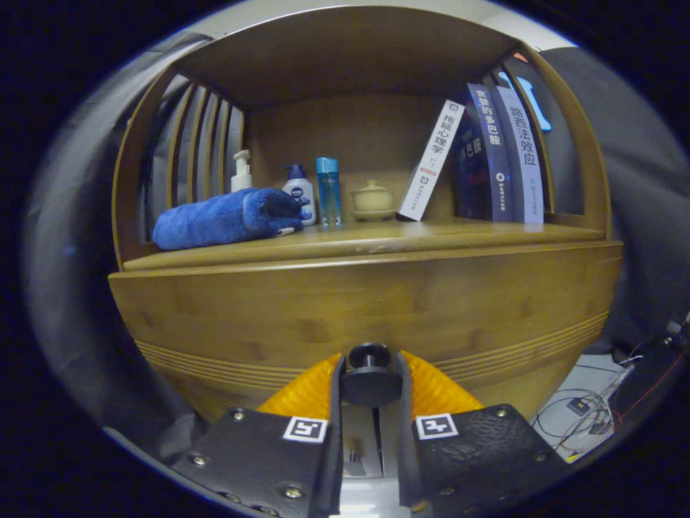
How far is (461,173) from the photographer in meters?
0.37

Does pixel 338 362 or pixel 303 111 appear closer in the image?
pixel 338 362

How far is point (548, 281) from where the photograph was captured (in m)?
0.14

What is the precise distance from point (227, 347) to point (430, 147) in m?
0.38

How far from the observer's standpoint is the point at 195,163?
300 mm

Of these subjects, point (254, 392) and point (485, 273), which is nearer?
point (485, 273)

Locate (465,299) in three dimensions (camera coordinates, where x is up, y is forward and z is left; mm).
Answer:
(-32, 147, -84)

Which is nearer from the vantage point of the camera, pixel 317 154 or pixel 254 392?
pixel 254 392

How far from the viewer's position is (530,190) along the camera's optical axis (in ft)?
0.74

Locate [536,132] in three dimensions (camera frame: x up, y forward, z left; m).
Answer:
(0.217, 0.200, -0.263)

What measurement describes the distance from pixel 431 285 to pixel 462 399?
0.287 feet

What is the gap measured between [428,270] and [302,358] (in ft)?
0.39

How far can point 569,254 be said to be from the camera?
0.14 metres

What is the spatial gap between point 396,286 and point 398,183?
400mm

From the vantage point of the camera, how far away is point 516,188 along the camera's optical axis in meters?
0.24

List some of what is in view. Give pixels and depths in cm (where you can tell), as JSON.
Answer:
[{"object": "white pump bottle", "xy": [240, 171], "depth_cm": 39.1}, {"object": "slim blue bottle", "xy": [329, 190], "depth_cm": 41.0}, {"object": "countertop", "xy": [396, 234]}, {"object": "wooden cabinet", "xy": [366, 302], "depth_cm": 15.2}, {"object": "rolled blue towel", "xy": [223, 215], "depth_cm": 21.4}, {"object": "dark cap", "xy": [295, 171], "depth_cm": 42.1}]

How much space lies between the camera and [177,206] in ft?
0.90

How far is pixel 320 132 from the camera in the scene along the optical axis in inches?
18.15
